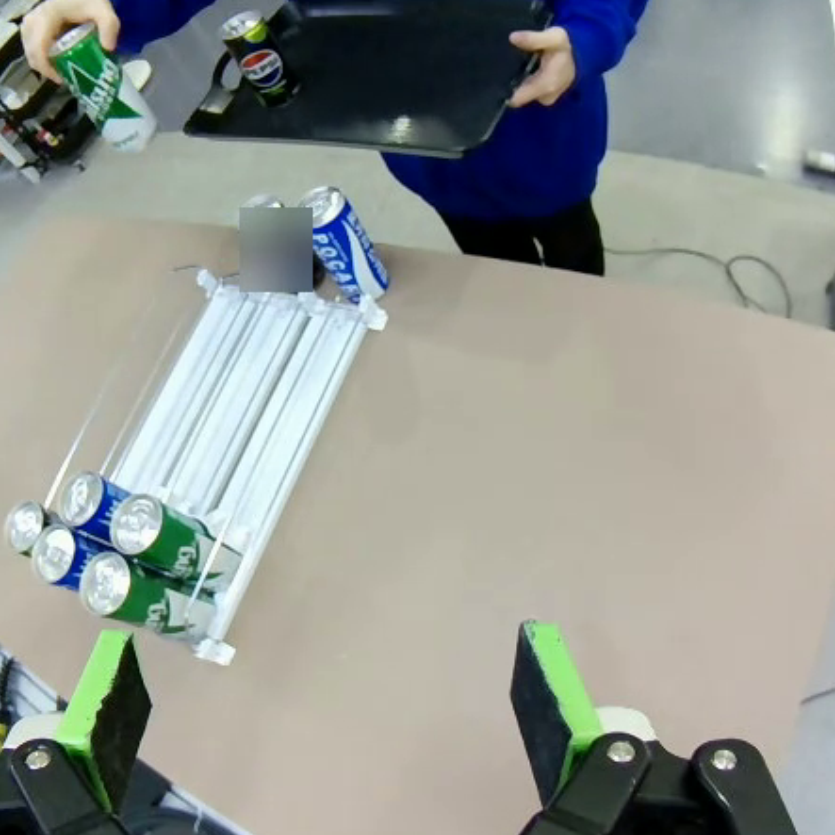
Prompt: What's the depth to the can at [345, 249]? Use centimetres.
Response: Approx. 64.6 centimetres.

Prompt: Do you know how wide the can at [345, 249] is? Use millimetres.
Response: Approx. 49 millimetres.

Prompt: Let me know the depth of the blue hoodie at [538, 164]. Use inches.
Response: Approx. 33.2 inches.

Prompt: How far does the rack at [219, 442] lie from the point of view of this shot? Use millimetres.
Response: Approx. 706 millimetres.

